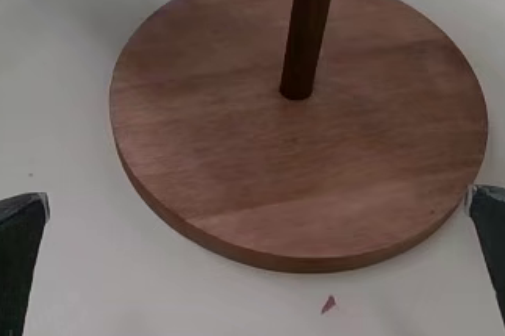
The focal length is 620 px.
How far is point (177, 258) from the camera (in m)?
0.204
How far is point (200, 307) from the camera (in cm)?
19.3
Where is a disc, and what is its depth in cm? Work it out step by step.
Position in the image: (330, 182)
Edge pixels: (111, 122), (487, 122)
Apparent size = 487 - 111 = 376 px
Actual size ≈ 13.9 cm
Distance = focal length * actual size / apparent size = 620 * 13.9 / 376 = 22.9 cm
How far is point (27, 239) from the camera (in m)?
0.092
